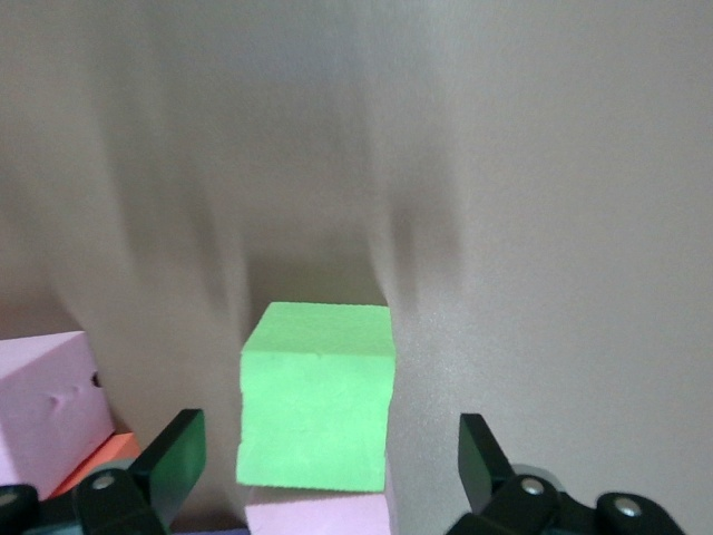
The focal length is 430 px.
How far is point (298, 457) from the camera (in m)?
0.159
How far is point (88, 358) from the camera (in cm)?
22.6
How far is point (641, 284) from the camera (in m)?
0.213
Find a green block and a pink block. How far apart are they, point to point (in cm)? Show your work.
Green block: at (318, 395), depth: about 15.4 cm
Pink block: at (318, 515), depth: about 17.1 cm
Gap in the image plane: about 5.3 cm
Depth gap = 17.1 - 15.4 = 1.7 cm
Total distance = sqrt(gap in the image plane^2 + depth gap^2) = sqrt(5.3^2 + 1.7^2) = 5.6 cm
